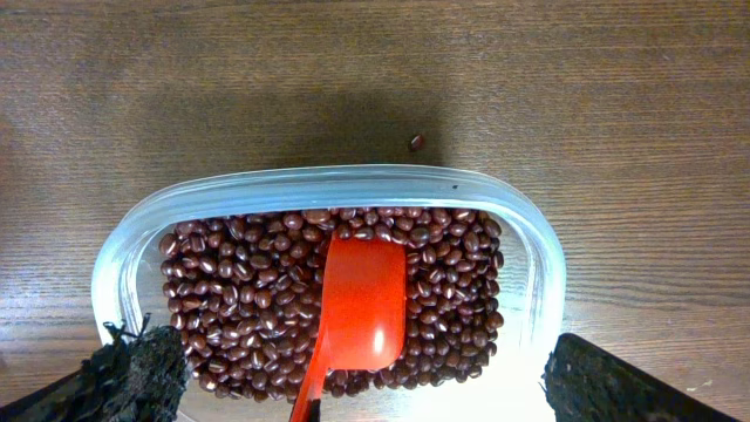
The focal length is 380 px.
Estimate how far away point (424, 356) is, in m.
0.169
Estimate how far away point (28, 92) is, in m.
0.171
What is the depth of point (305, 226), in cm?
14.5
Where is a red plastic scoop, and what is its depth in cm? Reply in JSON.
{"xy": [363, 306], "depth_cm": 13.7}
